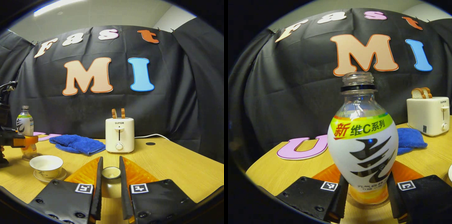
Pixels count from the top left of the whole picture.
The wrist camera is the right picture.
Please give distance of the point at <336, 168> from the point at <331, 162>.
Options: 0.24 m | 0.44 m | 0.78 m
0.24 m
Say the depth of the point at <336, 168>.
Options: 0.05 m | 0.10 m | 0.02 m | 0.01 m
0.10 m
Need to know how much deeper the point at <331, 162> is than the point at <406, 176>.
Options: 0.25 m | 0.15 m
0.25 m
